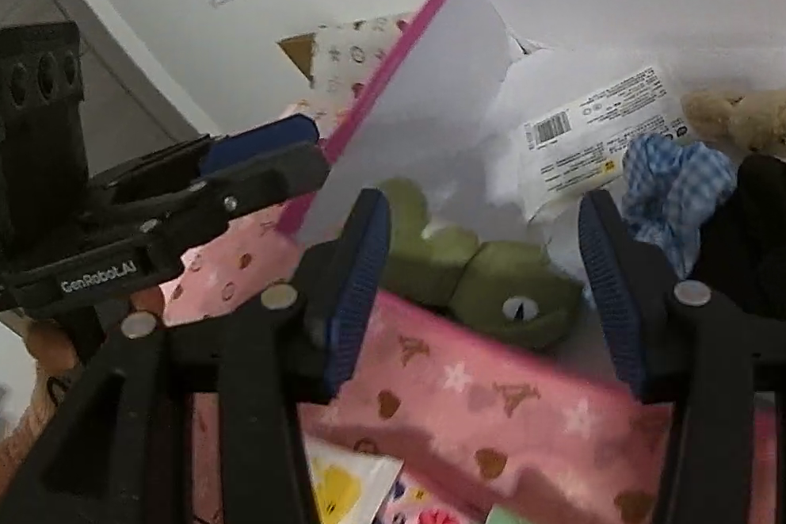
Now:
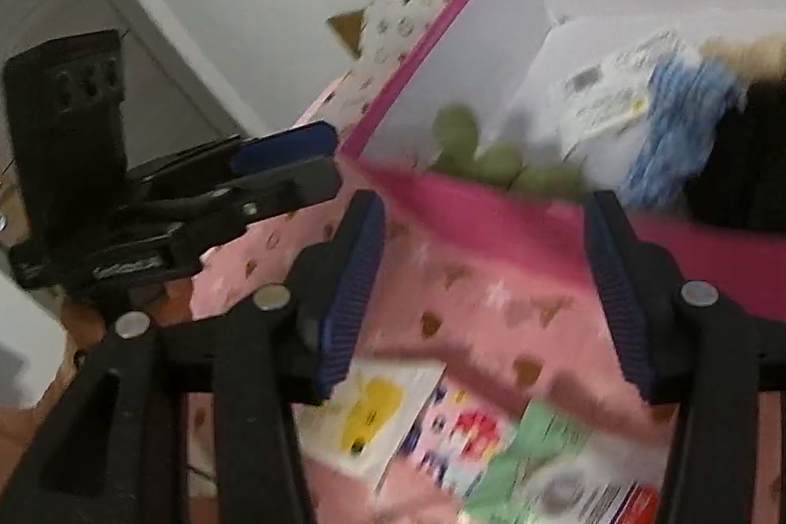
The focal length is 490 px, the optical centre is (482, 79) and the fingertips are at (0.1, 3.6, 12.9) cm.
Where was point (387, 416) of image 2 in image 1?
[347, 508]
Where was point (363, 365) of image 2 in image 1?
[320, 450]
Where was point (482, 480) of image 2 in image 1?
out of view
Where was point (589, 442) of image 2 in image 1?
out of view
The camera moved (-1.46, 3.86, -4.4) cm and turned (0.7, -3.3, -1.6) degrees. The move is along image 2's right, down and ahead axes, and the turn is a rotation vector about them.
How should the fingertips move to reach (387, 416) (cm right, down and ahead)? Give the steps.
Same point in image 1: (347, 508)
Lens distortion: too large to triangulate
Depth by eye ~ 21.5 cm
Right of the camera ~ -5.1 cm
Down from the camera ~ 18.2 cm
From the fingertips = (right, down, depth) - fingertips = (-5.1, 18.2, 21.5) - (0.1, 3.6, 12.9) = (-5.2, 14.6, 8.6) cm
Would the fingertips close on that exact spot? no
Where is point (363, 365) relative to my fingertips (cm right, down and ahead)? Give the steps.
Same point in image 1: (320, 450)
Lens distortion: too large to triangulate
Depth by eye ~ 25.8 cm
Right of the camera ~ -7.3 cm
Down from the camera ~ 17.6 cm
From the fingertips = (right, down, depth) - fingertips = (-7.3, 17.6, 25.8) - (0.1, 3.6, 12.9) = (-7.4, 14.0, 12.9) cm
Would the fingertips close on that exact spot? no
